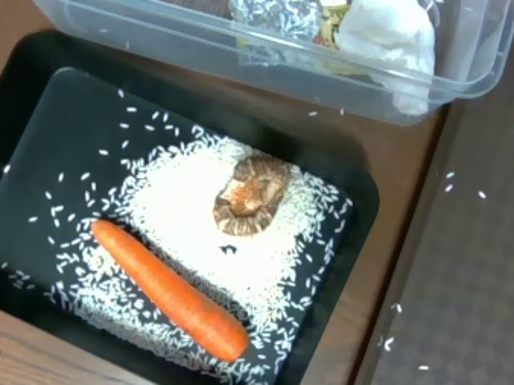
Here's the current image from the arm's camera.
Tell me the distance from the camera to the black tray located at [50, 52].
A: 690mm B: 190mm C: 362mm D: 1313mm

C

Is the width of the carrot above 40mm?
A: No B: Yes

A

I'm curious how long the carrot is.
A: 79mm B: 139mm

B

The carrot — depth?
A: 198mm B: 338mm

B

